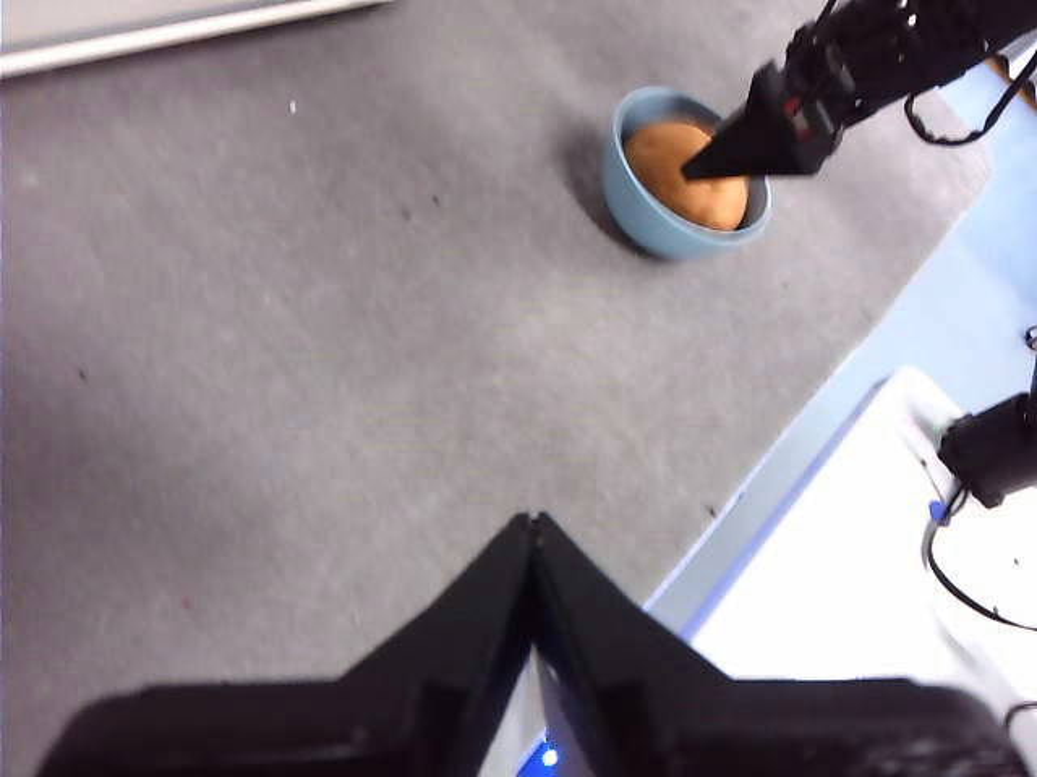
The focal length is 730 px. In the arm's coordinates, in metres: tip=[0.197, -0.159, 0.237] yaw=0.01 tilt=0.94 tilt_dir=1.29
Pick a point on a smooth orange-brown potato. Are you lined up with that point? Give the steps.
Smooth orange-brown potato: pixel (660, 146)
Where the gripper would land if it went straight down: (334, 717)
Error right in the picture ≈ 0.156 m
Error up in the picture ≈ 0.339 m
Picture right, in the arm's axes = (cos(yaw), sin(yaw)) = (cos(0.01), sin(0.01)) = (1.000, 0.010)
Picture up, in the arm's axes = (-sin(yaw), cos(yaw)) = (-0.010, 1.000)
Move = error right × picture right + error up × picture up = 0.156 × (1.000, 0.010) + 0.339 × (-0.010, 1.000) = (0.153, 0.341) m
New position = tip + move = (0.197, -0.159) + (0.153, 0.341) = (0.350, 0.182) m
Distance to move = √(0.153² + 0.341²) = 0.374 m
Lined up (within 0.02 m)? 0.374 ≥ 0.02, so no
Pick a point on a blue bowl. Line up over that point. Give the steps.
Blue bowl: pixel (668, 235)
Where the gripper would land if it went straight down: (334, 717)
Error right in the picture ≈ 0.165 m
Error up in the picture ≈ 0.279 m
Picture right, in the arm's axes = (cos(yaw), sin(yaw)) = (cos(0.01), sin(0.01)) = (1.000, 0.010)
Picture up, in the arm's axes = (-sin(yaw), cos(yaw)) = (-0.010, 1.000)
Move = error right × picture right + error up × picture up = 0.165 × (1.000, 0.010) + 0.279 × (-0.010, 1.000) = (0.162, 0.281) m
New position = tip + move = (0.197, -0.159) + (0.162, 0.281) = (0.359, 0.122) m
Distance to move = √(0.162² + 0.281²) = 0.324 m
Already lined up (within 0.02 m)? 0.324 ≥ 0.02, so no
